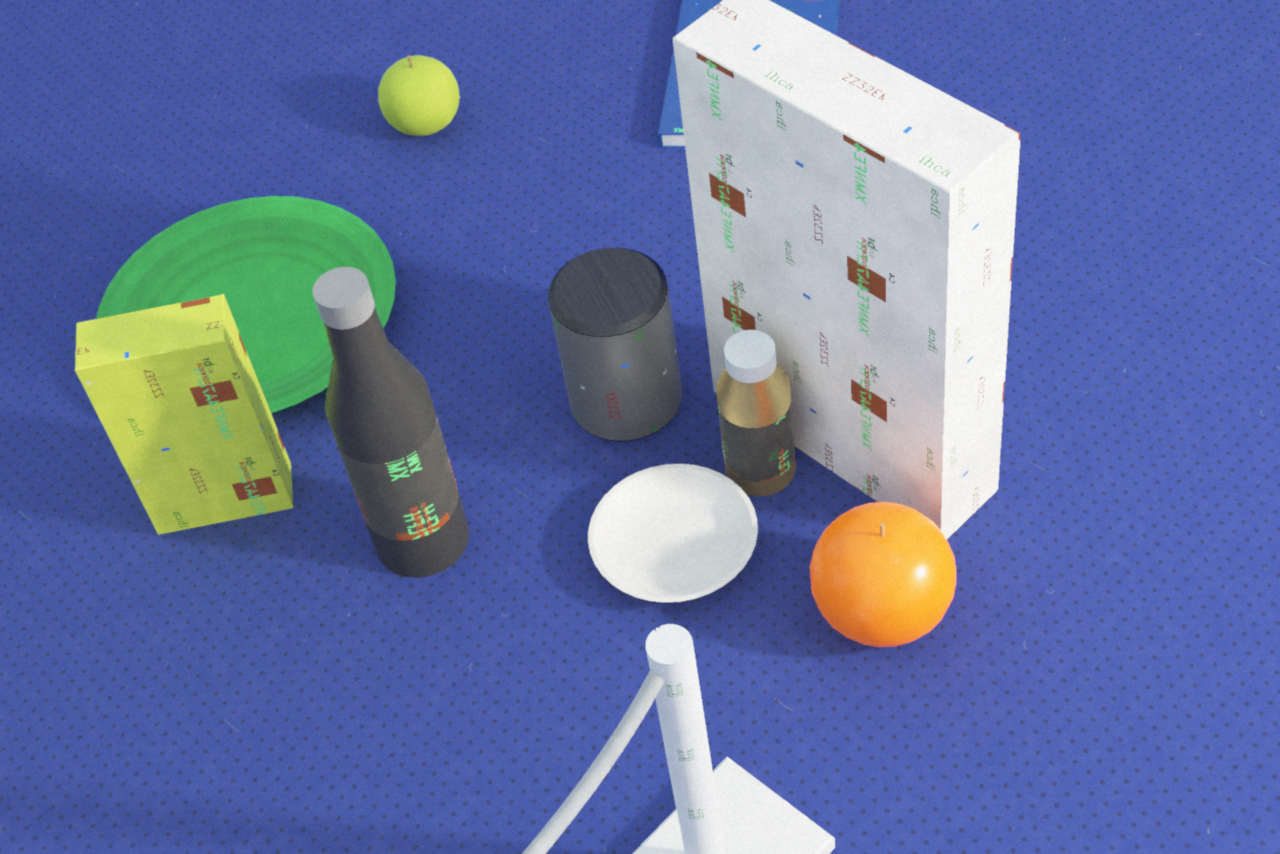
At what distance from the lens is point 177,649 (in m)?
1.186

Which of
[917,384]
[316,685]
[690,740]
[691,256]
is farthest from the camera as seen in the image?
[691,256]

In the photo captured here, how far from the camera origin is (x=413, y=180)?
1.428 metres

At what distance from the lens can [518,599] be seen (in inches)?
46.58

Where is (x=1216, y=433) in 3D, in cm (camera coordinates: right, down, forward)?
(35.8, 0.4, 120.7)

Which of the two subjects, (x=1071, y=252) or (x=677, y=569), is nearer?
(x=677, y=569)

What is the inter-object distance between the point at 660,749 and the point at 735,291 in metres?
0.275

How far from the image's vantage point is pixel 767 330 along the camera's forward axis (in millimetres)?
1166

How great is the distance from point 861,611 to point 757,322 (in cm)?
19.3

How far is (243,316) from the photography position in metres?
1.353

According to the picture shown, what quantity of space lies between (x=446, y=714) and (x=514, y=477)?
0.175m

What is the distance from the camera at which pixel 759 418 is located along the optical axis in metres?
1.154

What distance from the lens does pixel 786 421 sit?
1171mm

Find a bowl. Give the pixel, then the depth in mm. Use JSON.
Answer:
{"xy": [672, 533], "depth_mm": 1197}

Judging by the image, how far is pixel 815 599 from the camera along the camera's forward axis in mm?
1119

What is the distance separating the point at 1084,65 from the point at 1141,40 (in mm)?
50

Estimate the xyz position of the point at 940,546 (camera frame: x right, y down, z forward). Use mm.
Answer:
(170, 68, 1098)

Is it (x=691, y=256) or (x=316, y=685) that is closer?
(x=316, y=685)
